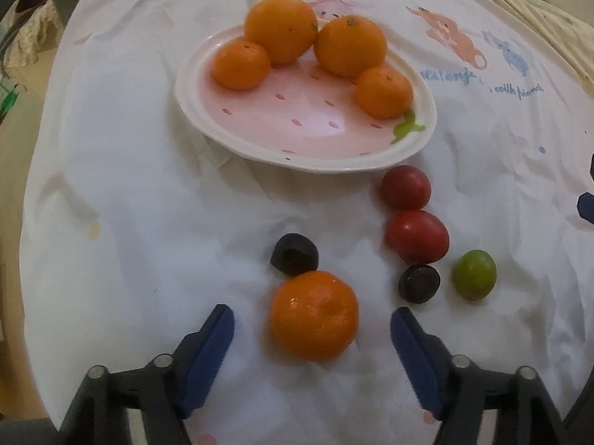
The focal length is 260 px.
<question>Sweeping the green fruit at [475, 274] farther from the loose mandarin at [314, 316]: fingers go on which side of the green fruit at [475, 274], right or left, in the camera view?</question>
<answer>left</answer>
<question>A pointer held at the green fruit at [475, 274] should indicate the loose mandarin at [314, 316]. Which way in the image does it aim horizontally, left or right?</question>
<answer>left</answer>
